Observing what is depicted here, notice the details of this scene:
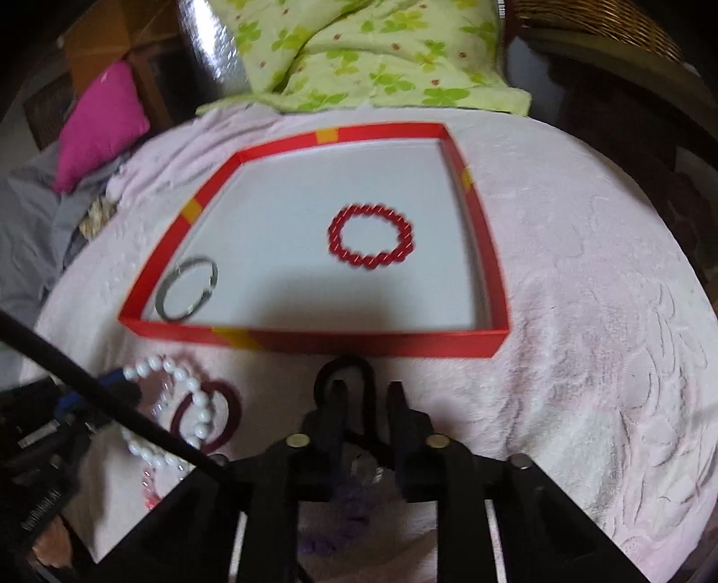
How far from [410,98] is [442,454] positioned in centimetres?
58.3

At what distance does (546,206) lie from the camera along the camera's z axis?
8.05 inches

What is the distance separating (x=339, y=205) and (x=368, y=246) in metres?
0.06

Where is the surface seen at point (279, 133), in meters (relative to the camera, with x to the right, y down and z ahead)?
(-0.153, -0.333, 0.406)

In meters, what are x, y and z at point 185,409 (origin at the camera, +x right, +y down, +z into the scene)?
(-0.113, 0.059, 0.141)

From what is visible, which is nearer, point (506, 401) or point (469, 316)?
point (506, 401)

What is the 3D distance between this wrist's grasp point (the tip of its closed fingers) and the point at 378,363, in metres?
0.02

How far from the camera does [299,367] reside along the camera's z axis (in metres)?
0.15

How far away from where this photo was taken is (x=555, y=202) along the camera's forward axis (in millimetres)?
207

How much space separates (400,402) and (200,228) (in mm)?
258

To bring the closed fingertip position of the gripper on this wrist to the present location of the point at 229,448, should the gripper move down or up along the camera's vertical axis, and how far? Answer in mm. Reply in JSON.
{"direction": "down", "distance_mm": 36}

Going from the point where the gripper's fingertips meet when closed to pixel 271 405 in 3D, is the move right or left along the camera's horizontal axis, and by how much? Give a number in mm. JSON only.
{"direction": "left", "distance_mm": 51}

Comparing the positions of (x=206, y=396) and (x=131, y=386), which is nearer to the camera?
(x=131, y=386)

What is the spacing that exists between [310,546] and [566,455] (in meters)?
0.14

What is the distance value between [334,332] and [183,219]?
222mm

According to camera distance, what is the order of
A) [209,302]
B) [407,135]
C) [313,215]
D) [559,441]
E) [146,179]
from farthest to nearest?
[146,179] → [407,135] → [313,215] → [209,302] → [559,441]

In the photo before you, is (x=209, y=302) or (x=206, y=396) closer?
(x=206, y=396)

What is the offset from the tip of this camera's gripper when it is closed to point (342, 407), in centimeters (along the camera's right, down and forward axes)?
(-0.9, -0.1, -2.5)

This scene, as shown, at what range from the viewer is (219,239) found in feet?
0.72

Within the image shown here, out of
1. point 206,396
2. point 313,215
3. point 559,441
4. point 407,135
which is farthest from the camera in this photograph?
point 407,135

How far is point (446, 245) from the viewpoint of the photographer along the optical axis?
0.18 m

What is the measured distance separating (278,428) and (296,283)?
9.3cm

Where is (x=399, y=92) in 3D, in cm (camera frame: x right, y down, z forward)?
(7.5, -47.7, 44.1)

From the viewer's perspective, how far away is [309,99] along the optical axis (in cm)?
47.3

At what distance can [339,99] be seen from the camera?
1.472ft

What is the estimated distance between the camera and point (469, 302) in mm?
155

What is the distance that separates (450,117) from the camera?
357mm
